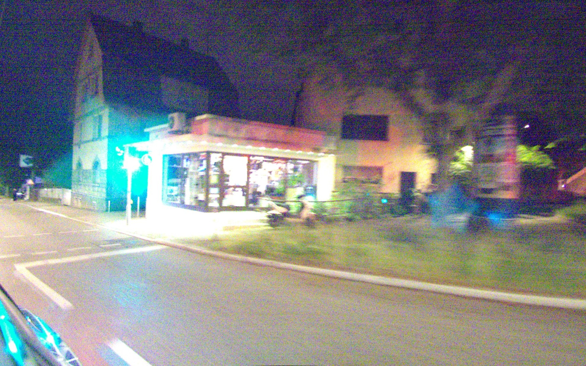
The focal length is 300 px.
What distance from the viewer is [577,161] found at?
18308mm

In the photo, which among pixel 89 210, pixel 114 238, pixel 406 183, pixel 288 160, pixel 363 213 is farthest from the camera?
pixel 89 210

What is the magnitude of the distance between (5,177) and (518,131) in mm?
72770

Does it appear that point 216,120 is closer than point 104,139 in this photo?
Yes

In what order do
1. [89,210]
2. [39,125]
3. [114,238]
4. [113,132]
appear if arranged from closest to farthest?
[114,238] < [113,132] < [89,210] < [39,125]

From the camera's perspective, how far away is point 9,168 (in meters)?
53.2

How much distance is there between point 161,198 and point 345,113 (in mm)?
9521

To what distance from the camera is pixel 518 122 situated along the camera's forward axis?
9.36m

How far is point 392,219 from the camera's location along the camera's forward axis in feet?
40.1

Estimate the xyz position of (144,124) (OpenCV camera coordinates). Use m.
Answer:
(-9.88, -3.86, 20.92)

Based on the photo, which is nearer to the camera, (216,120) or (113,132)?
(216,120)

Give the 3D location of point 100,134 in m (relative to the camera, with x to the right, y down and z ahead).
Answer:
(-12.79, -3.19, 20.77)

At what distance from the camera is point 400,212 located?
12.9 m

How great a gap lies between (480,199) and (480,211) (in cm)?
38

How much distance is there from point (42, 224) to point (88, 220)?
1.76 metres

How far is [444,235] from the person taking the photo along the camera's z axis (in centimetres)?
612

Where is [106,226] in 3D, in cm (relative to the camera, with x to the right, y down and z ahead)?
(-746, 178, 1249)

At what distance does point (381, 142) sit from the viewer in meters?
15.3

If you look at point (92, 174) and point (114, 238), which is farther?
point (92, 174)

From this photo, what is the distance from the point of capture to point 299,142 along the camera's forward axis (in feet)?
42.8

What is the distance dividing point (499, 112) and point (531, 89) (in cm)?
343

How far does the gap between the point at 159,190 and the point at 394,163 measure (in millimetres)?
11364

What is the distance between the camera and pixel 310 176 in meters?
15.3
